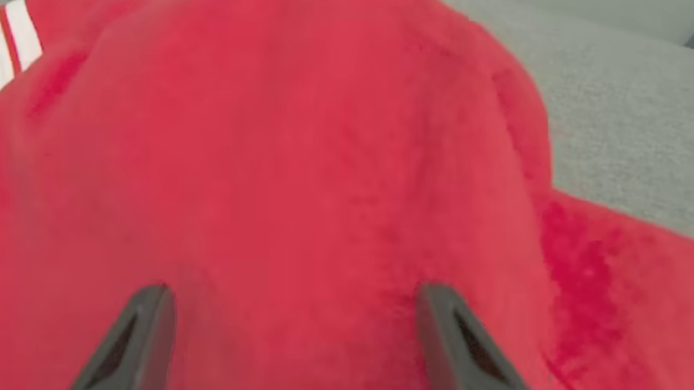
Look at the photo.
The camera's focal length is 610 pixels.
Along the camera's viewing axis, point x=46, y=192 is 0.149 m out.
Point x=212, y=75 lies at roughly 0.146 m from the camera.
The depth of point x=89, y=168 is 0.142 m.
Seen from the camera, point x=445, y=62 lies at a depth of 0.145 m.
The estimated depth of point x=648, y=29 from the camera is 0.666 m.
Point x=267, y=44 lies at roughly 0.149 m from the camera.
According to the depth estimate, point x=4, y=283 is 0.149 m from the camera.
